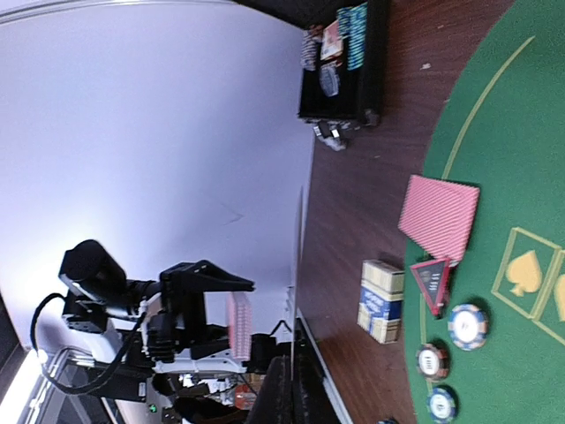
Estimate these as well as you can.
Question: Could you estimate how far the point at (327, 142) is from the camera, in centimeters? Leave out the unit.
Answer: 53.0

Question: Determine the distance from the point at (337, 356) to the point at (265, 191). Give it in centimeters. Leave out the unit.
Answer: 40.7

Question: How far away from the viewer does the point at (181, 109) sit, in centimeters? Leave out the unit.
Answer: 61.4

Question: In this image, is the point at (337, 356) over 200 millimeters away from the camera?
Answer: Yes

